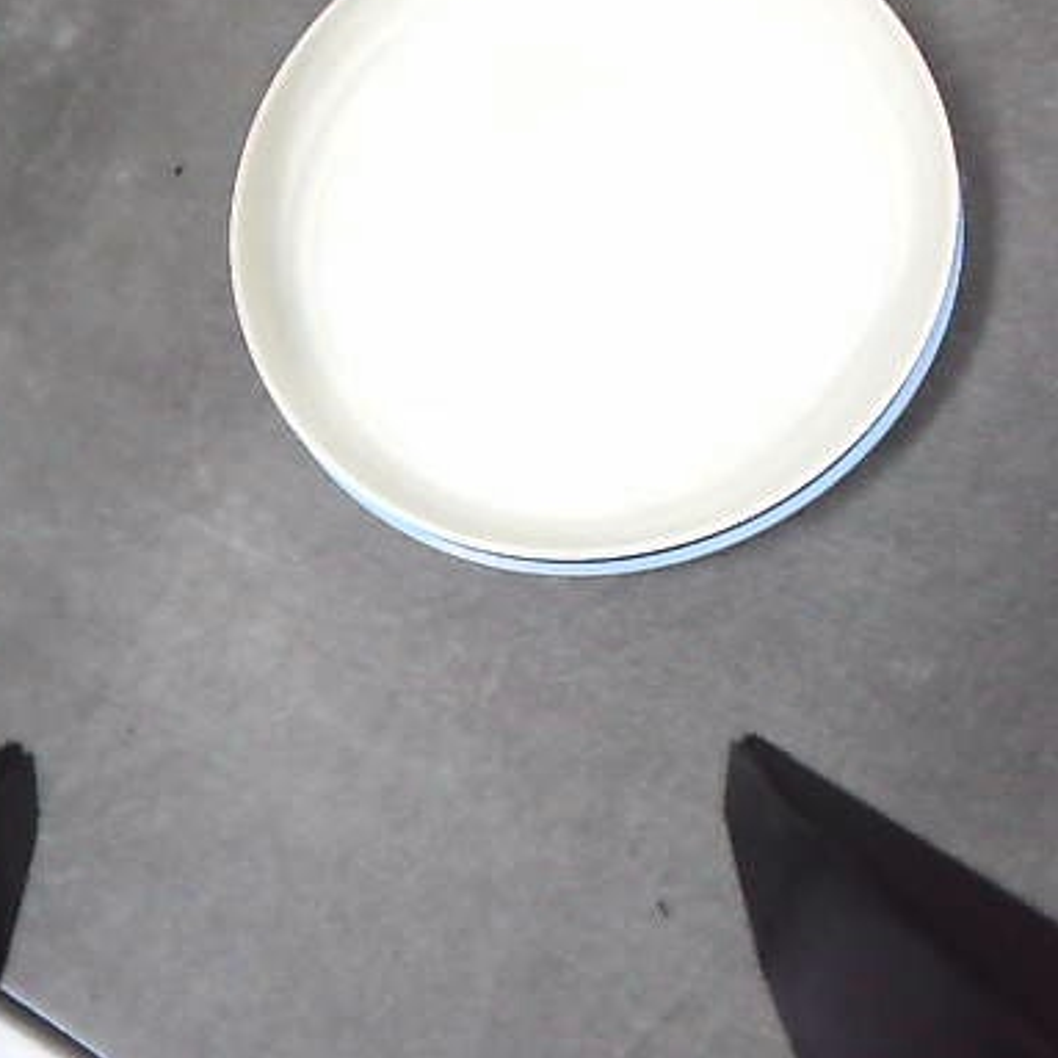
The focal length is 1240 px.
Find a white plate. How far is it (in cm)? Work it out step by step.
Location: (595, 211)
Opposite edges: (233, 227), (957, 227)
Apparent size = 957 - 233 = 724 px
True size ≈ 21.0 cm
Distance from the camera = focal length × true size / apparent size = 1240 × 21.0 / 724 = 36.0 cm
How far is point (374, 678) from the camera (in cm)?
36.4
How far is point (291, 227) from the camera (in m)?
0.404
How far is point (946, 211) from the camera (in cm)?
33.4
